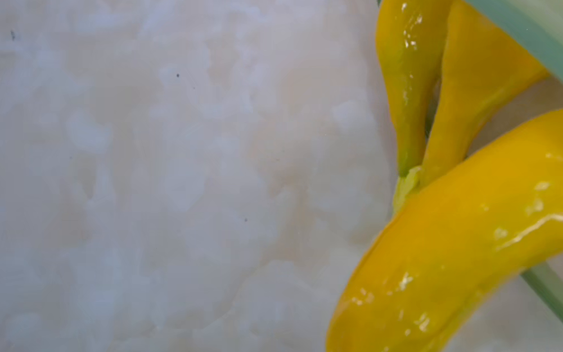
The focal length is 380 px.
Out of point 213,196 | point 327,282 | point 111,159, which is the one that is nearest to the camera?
point 327,282

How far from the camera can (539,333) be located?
0.413ft

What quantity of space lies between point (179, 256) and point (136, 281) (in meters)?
0.021

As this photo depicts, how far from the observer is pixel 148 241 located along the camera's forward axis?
7.34 inches

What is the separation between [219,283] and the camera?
0.563ft

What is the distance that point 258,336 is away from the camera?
0.161 metres

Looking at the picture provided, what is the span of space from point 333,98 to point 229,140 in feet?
0.168

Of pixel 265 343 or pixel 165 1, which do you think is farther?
pixel 165 1

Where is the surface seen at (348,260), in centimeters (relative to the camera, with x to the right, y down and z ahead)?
(2.9, 3.3, 15.7)

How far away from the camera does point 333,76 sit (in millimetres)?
179

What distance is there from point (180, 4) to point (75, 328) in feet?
0.491

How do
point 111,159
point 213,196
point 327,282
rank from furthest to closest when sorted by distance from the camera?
point 111,159 → point 213,196 → point 327,282

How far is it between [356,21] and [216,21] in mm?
70

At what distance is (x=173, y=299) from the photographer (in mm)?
176

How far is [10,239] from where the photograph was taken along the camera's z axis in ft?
0.679

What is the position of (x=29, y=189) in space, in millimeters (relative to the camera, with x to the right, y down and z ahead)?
(-112, 7, 211)

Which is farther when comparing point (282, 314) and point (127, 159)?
point (127, 159)

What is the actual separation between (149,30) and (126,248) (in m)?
0.101

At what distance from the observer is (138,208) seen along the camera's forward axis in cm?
19.2

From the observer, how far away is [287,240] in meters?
0.167

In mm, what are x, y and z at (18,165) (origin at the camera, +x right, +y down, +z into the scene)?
(-118, -4, 217)
